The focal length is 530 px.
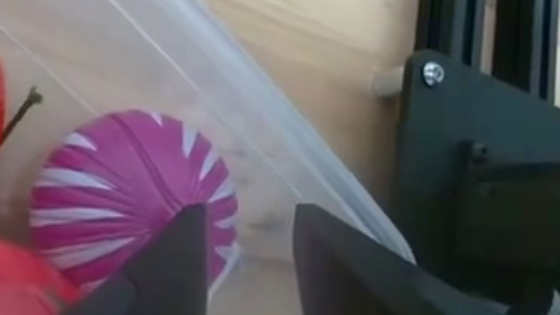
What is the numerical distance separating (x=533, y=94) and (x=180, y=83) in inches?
6.70

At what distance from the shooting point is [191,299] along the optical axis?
0.249ft

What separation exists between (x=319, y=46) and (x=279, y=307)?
0.102 meters

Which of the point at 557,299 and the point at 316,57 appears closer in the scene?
the point at 557,299

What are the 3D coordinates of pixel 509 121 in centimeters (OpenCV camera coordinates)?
(9.5, -1.6, 23.6)

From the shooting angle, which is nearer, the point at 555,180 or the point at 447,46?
the point at 555,180

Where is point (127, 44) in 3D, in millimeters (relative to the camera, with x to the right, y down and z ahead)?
(-50, -37, 166)

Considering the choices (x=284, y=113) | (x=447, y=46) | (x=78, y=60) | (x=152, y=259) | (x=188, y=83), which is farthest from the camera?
(x=447, y=46)

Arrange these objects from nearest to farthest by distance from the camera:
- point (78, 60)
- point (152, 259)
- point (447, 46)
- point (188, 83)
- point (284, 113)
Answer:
point (152, 259) → point (78, 60) → point (188, 83) → point (284, 113) → point (447, 46)

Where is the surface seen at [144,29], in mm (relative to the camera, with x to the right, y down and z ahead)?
(-45, -43, 169)

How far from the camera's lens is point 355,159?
0.220 m

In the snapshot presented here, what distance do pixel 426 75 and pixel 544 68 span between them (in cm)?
8.8

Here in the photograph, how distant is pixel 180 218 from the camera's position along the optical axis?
0.095 metres

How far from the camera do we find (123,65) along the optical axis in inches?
6.48

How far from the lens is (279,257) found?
19.6 cm

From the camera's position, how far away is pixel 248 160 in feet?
0.625

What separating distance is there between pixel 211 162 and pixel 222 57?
6.3 centimetres

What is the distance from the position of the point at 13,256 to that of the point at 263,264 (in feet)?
0.334

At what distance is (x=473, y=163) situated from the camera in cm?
21.9

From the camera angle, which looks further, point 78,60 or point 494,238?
point 494,238

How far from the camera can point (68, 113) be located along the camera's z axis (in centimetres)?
15.4

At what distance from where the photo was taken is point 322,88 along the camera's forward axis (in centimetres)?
21.2
